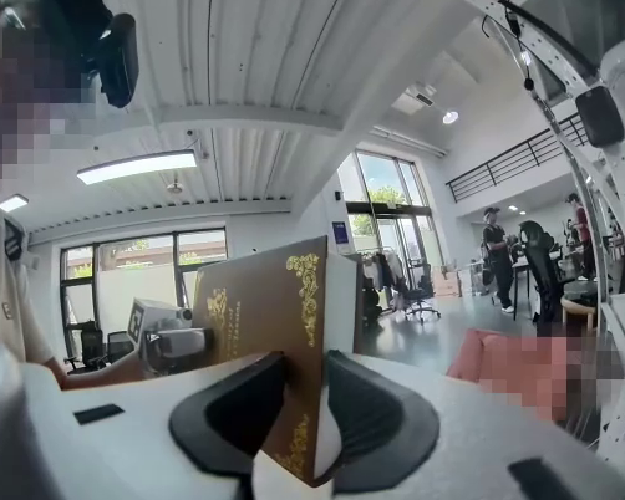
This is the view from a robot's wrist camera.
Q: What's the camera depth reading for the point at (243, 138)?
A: 5.8 ft.
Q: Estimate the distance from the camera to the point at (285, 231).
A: 11.2 ft.
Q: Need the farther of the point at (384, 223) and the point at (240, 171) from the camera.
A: The point at (384, 223).
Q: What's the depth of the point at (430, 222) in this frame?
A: 18.0 ft.
